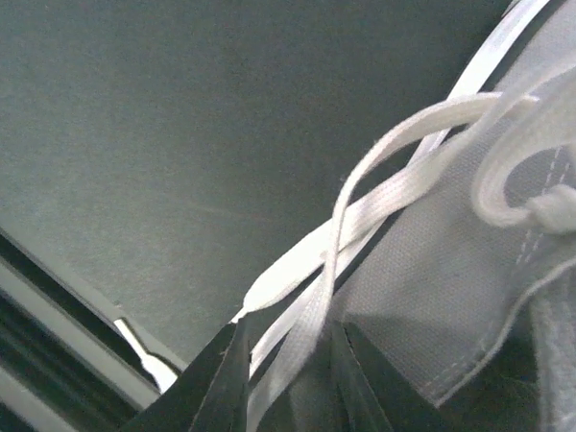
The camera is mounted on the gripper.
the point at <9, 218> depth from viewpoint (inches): 5
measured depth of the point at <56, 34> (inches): 5
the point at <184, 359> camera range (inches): 5
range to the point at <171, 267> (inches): 5
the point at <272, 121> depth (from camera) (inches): 5
